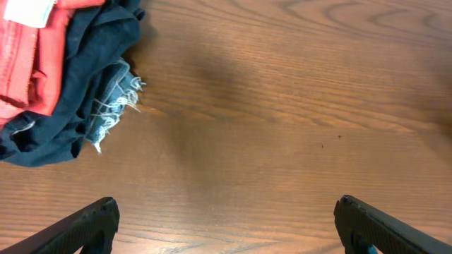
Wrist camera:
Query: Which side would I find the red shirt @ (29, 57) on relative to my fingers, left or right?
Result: That's left.
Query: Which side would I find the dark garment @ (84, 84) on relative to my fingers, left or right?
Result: That's left.
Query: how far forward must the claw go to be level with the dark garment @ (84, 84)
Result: 7.1 in more.
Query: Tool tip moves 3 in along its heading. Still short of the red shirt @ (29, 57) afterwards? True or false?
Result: true
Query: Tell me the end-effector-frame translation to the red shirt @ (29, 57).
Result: The gripper should go 7.3 in to the left, 1.5 in up and 5.8 in forward.
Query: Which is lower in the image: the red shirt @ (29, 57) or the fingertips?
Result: The fingertips are lower in the image.
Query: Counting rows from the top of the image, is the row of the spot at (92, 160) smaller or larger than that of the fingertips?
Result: The row number is smaller for the spot at (92, 160).
